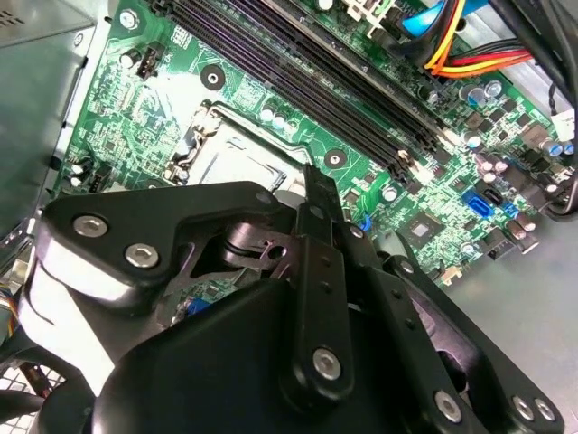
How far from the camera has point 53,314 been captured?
74 mm

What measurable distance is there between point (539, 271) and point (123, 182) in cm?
24.7

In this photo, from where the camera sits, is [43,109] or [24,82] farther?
[43,109]

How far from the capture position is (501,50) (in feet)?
0.408

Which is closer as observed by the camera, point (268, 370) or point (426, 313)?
point (268, 370)

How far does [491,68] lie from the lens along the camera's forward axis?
130 mm

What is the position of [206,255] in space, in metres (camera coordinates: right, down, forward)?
(-0.025, 0.013, 0.111)

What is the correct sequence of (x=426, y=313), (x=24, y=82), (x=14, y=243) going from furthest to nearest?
1. (x=14, y=243)
2. (x=24, y=82)
3. (x=426, y=313)

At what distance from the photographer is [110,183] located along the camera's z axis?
208 mm

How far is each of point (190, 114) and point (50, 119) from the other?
0.071 m

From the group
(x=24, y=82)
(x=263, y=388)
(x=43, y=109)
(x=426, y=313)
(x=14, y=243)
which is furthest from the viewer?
(x=14, y=243)

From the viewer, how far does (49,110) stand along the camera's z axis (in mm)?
174

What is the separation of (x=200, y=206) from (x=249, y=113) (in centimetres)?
10.0

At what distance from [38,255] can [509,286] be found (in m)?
0.241

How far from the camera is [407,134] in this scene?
18.1 centimetres

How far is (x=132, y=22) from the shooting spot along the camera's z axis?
0.523ft

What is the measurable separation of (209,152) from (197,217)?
107 mm

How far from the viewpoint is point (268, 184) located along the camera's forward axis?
201 mm

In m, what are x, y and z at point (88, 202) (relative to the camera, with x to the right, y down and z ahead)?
(-0.044, -0.003, 0.078)

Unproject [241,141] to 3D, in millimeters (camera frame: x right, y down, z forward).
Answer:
(-24, -38, 187)

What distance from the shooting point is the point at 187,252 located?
3.81 inches

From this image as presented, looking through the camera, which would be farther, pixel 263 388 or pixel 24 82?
pixel 24 82

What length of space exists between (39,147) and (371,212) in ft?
0.609
